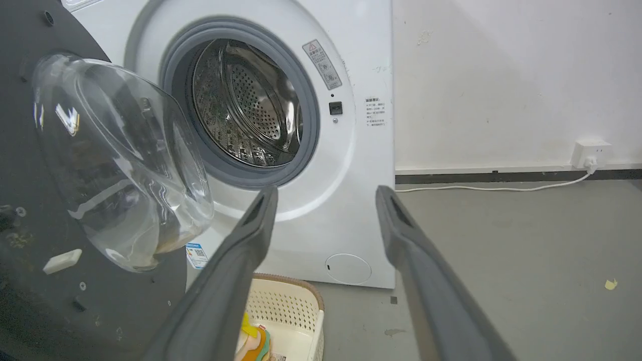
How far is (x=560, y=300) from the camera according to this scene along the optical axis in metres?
0.530

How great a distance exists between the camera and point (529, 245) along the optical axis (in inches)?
26.52

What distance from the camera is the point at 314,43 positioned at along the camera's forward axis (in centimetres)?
38.3

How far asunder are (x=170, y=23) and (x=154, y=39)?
0.049 metres

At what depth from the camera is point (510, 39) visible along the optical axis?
71.0 centimetres

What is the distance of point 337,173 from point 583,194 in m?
0.912

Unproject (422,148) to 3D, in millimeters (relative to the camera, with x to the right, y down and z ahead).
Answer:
(390, -112, 942)

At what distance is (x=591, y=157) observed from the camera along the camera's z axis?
780 millimetres

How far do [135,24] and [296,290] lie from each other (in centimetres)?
59.4

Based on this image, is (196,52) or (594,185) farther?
(594,185)

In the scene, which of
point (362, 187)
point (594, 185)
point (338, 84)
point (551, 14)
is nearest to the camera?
point (338, 84)

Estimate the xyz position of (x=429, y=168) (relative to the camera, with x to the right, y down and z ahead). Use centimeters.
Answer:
(43.2, -3.5, 97.6)

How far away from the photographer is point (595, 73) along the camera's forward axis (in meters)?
0.699

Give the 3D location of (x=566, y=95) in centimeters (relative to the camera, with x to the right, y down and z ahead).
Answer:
(77.7, -25.8, 74.7)

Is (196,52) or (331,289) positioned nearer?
(196,52)

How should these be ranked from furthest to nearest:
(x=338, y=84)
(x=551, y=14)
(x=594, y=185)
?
(x=594, y=185) > (x=551, y=14) > (x=338, y=84)

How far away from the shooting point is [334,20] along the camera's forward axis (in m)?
0.347

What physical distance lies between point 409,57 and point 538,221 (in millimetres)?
654

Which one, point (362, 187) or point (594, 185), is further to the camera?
point (594, 185)

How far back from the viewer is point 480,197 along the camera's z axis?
2.907ft

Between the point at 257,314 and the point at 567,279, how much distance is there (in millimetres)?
755

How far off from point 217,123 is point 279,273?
0.442m

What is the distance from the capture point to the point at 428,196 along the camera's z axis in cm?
94.2
